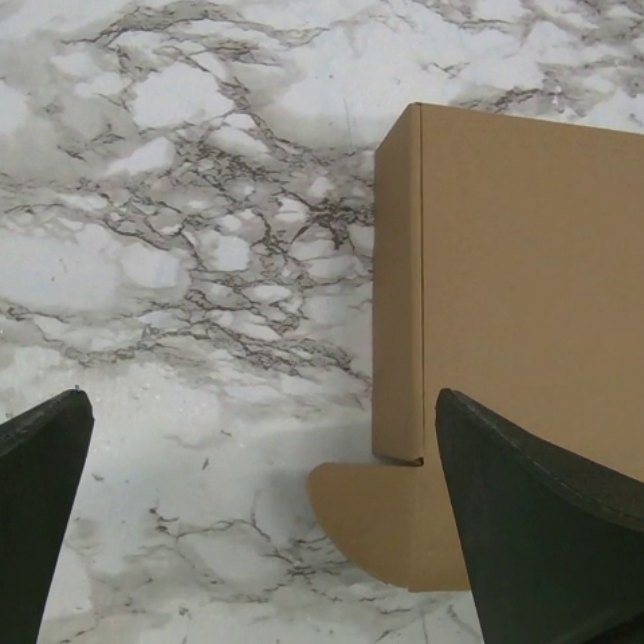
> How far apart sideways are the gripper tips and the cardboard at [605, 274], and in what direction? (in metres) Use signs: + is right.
0.173
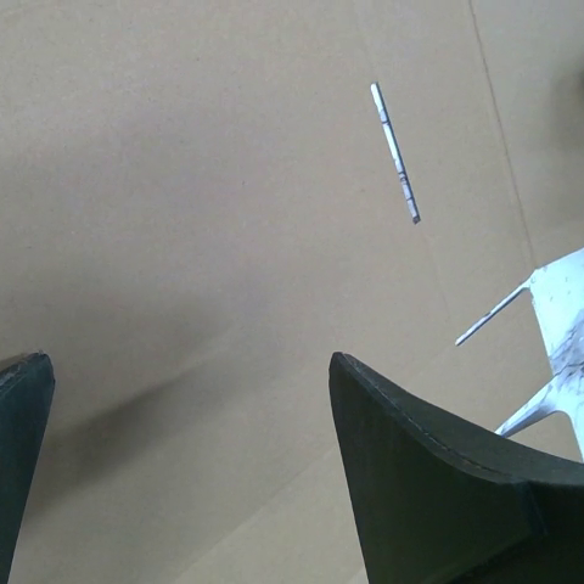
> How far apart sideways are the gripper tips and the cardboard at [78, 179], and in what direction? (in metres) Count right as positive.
-0.032
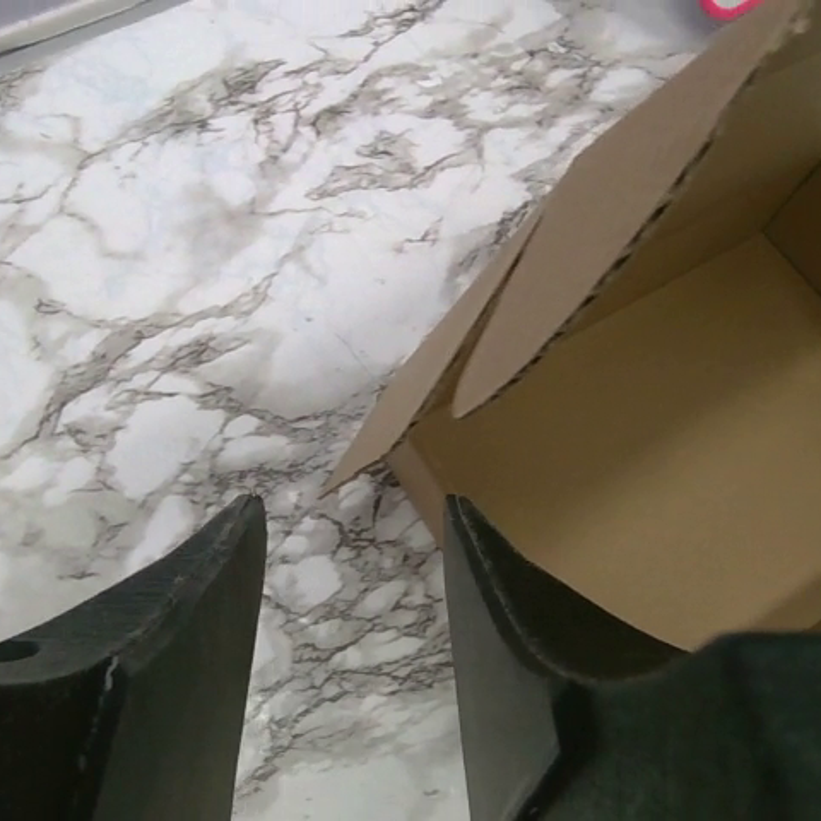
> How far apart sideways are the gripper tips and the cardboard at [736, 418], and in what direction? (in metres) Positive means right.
0.184
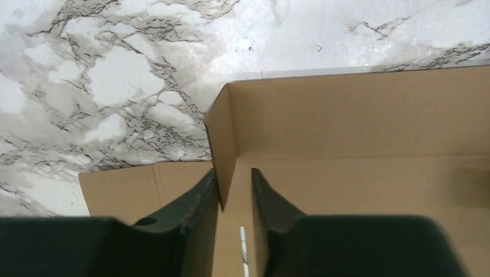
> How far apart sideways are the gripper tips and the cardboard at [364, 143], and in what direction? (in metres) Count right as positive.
0.089
